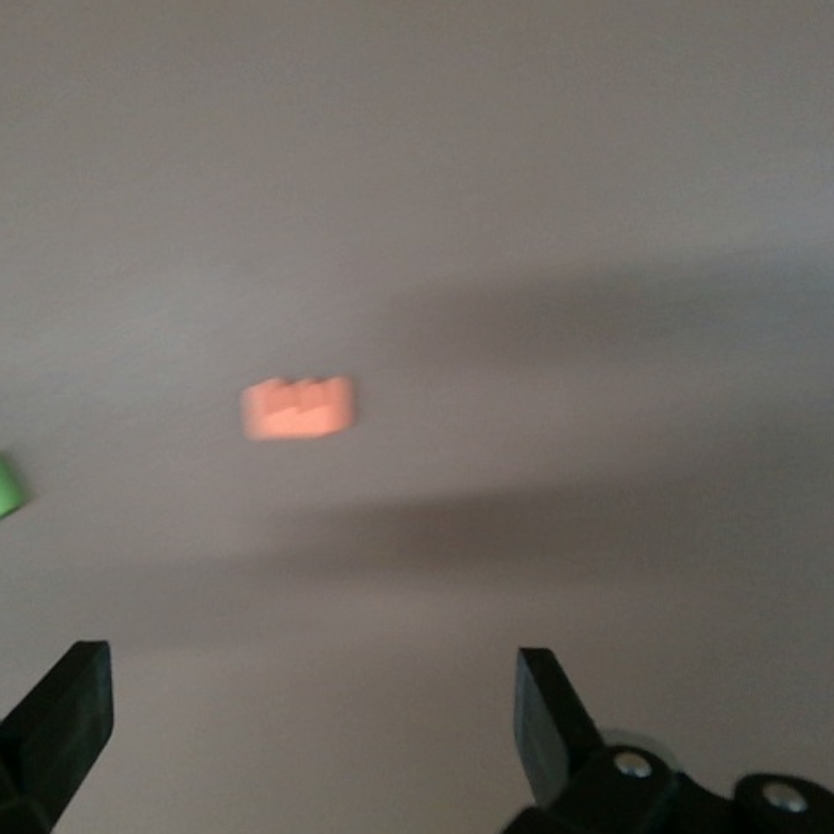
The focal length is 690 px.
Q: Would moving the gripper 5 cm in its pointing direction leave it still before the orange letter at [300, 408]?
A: Yes
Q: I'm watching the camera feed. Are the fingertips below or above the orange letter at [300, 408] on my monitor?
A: Below
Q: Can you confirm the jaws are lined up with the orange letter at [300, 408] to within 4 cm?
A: No
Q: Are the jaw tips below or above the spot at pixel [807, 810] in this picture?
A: Above
